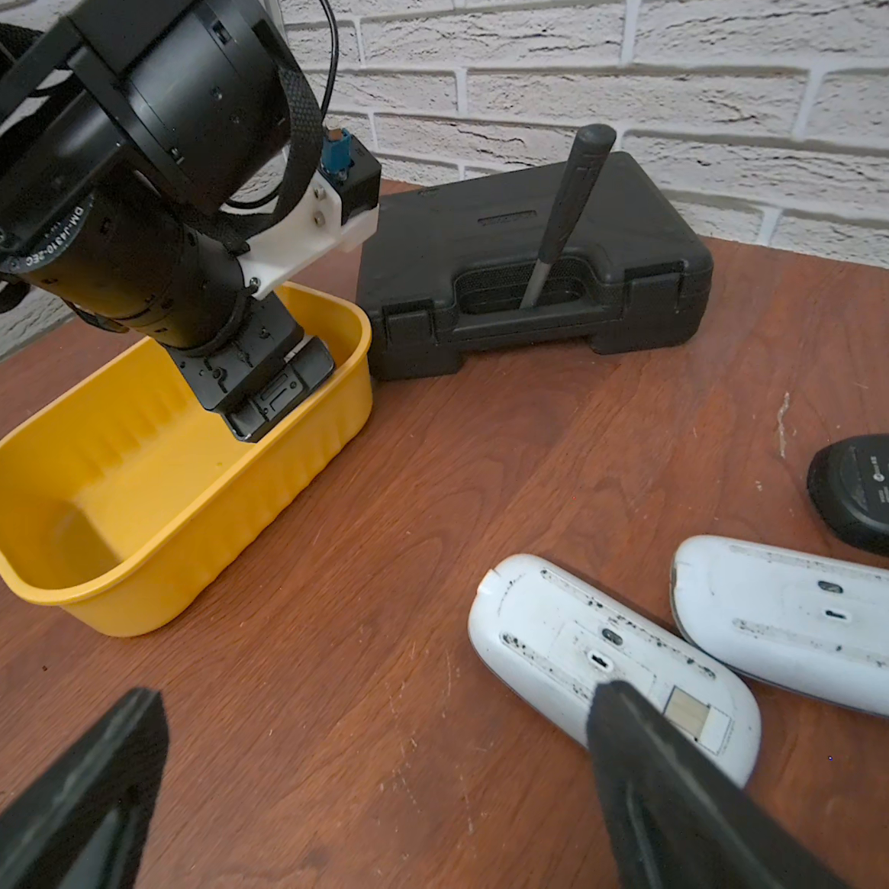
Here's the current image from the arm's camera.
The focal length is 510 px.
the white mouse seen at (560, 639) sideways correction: 7.6 centimetres to the right
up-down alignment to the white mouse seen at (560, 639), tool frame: 8.8 centimetres down
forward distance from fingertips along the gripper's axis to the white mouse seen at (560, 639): 9.7 centimetres
